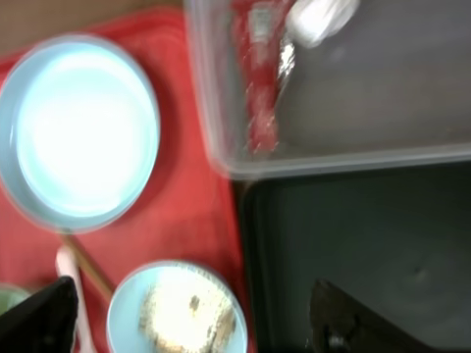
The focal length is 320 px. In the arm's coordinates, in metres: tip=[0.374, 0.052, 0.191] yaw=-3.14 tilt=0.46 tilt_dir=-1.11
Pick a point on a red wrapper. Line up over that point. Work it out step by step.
Red wrapper: pixel (259, 14)
Spot straight below the gripper: (240, 212)
Gap right in the image: about 0.015 m
Gap up in the image: about 0.168 m
Image right, in the arm's axes = (cos(yaw), sin(yaw)) = (cos(-3.14), sin(-3.14)) = (-1.000, -0.002)
Image up, in the arm's axes = (-sin(yaw), cos(yaw)) = (0.002, -1.000)
Move = gap right * image right + gap up * image up = 0.015 * (-1.000, -0.002) + 0.168 * (0.002, -1.000) = (-0.015, -0.168) m
New position = tip + move = (0.374, 0.052) + (-0.015, -0.168) = (0.359, -0.116) m
Length of the move = sqrt((-0.015)^2 + (-0.168)^2) = 0.169 m
Lined up to begin with (within 0.02 m)? 0.169 >= 0.02, so no
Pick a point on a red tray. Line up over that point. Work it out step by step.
Red tray: pixel (179, 224)
Spot straight below the gripper: (240, 212)
Gap right in the image: about -0.059 m
Gap up in the image: about -0.014 m
Image right, in the arm's axes = (cos(yaw), sin(yaw)) = (cos(-3.14), sin(-3.14)) = (-1.000, -0.002)
Image up, in the arm's axes = (-sin(yaw), cos(yaw)) = (0.002, -1.000)
Move = gap right * image right + gap up * image up = -0.059 * (-1.000, -0.002) + (-0.014) * (0.002, -1.000) = (0.059, 0.014) m
New position = tip + move = (0.374, 0.052) + (0.059, 0.014) = (0.433, 0.066) m
Length of the move = sqrt(0.059^2 + 0.014^2) = 0.061 m
Lined up to begin with (within 0.02 m)? 0.061 >= 0.02, so no
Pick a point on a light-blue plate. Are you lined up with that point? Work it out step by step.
Light-blue plate: pixel (76, 126)
Spot straight below the gripper: (240, 212)
Gap right in the image: about -0.167 m
Gap up in the image: about 0.081 m
Image right, in the arm's axes = (cos(yaw), sin(yaw)) = (cos(-3.14), sin(-3.14)) = (-1.000, -0.002)
Image up, in the arm's axes = (-sin(yaw), cos(yaw)) = (0.002, -1.000)
Move = gap right * image right + gap up * image up = -0.167 * (-1.000, -0.002) + 0.081 * (0.002, -1.000) = (0.167, -0.081) m
New position = tip + move = (0.374, 0.052) + (0.167, -0.081) = (0.541, -0.029) m
Length of the move = sqrt(0.167^2 + (-0.081)^2) = 0.186 m
Lined up (within 0.02 m)? 0.186 >= 0.02, so no
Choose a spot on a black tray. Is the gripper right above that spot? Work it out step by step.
Black tray: pixel (396, 231)
Spot straight below the gripper: (240, 212)
Gap right in the image: about 0.126 m
Gap up in the image: about -0.012 m
Image right, in the arm's axes = (cos(yaw), sin(yaw)) = (cos(-3.14), sin(-3.14)) = (-1.000, -0.002)
Image up, in the arm's axes = (-sin(yaw), cos(yaw)) = (0.002, -1.000)
Move = gap right * image right + gap up * image up = 0.126 * (-1.000, -0.002) + (-0.012) * (0.002, -1.000) = (-0.126, 0.012) m
New position = tip + move = (0.374, 0.052) + (-0.126, 0.012) = (0.248, 0.064) m
Length of the move = sqrt((-0.126)^2 + 0.012^2) = 0.127 m
Lined up (within 0.02 m)? 0.127 >= 0.02, so no
